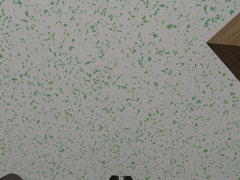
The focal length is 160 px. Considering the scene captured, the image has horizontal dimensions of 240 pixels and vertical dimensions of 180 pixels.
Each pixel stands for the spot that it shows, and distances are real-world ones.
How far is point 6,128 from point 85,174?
0.190ft

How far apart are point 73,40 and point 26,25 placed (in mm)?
24

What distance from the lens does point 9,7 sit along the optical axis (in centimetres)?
7.8

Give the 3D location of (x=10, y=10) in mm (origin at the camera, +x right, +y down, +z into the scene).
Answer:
(-53, -38, 78)

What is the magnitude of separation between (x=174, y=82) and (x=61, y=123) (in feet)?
0.225

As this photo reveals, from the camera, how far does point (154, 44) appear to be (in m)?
0.079

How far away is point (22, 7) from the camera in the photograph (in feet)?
0.254

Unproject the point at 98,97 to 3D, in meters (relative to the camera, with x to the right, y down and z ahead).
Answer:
(-0.012, 0.004, 0.090)

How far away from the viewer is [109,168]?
105mm

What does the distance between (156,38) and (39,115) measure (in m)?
0.079

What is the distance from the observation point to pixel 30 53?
0.084m

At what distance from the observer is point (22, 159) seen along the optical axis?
0.108m

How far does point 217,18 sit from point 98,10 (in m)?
0.055

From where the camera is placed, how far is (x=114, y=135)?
0.317ft

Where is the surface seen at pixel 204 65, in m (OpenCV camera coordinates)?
(0.042, -0.012, 0.080)

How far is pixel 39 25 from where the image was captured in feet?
0.261

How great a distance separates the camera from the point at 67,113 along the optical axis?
94mm
